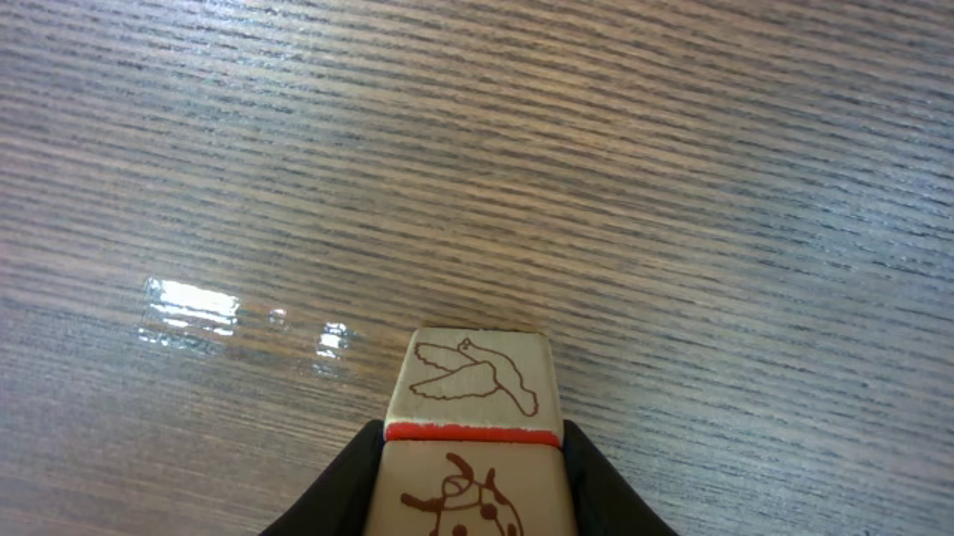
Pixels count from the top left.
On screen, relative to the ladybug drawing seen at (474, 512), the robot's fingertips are higher.
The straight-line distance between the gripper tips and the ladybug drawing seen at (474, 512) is 0.03 m.
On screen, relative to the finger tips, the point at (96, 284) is higher.
